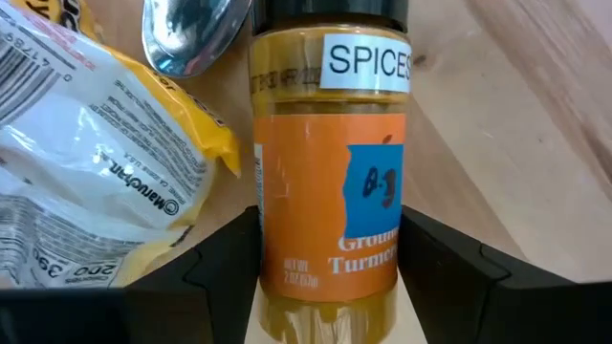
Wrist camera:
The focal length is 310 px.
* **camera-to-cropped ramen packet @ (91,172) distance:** 82 millimetres
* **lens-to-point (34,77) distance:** 75 millimetres
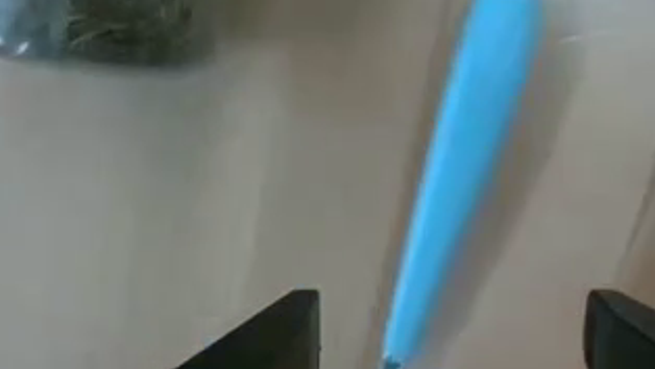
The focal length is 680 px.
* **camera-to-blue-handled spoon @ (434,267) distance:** 151 millimetres
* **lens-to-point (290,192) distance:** 155 millimetres
